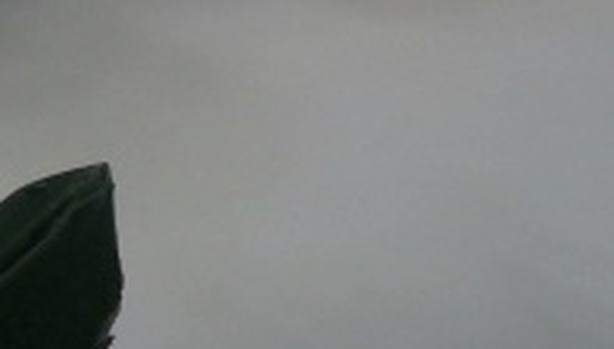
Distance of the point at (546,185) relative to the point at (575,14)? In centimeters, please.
9.5 cm
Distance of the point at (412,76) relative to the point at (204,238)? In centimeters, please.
9.7 cm
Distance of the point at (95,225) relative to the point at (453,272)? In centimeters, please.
12.0 cm
